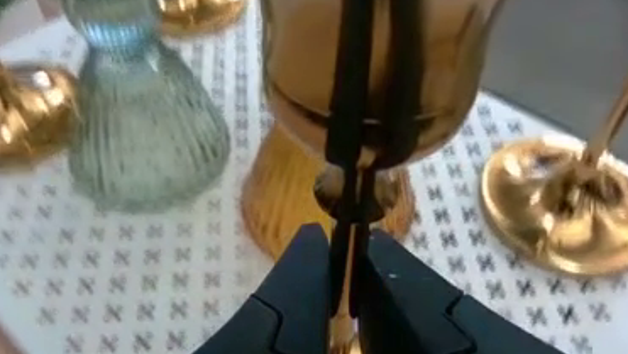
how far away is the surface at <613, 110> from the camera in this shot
19.0 cm
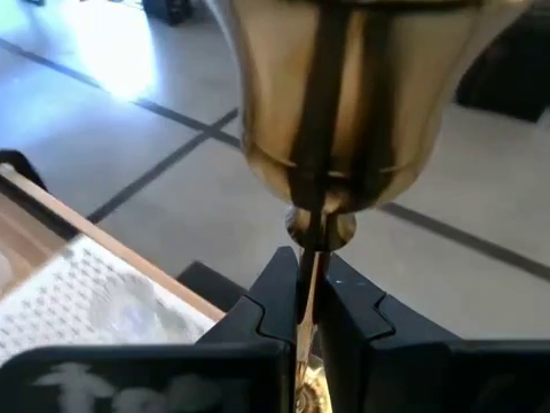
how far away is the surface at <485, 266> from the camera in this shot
147.6 cm
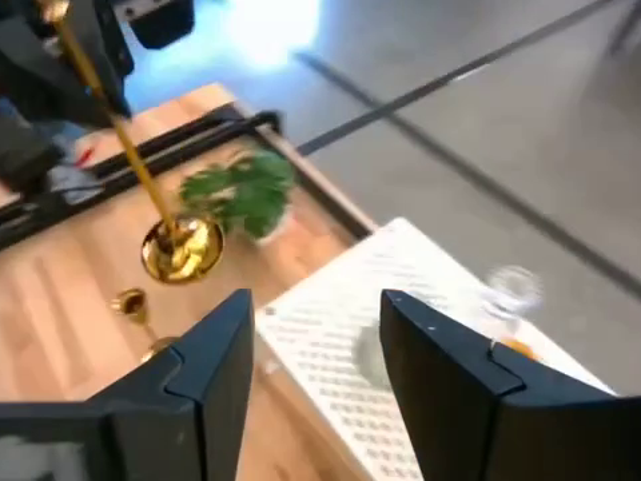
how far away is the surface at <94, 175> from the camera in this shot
70.6 cm
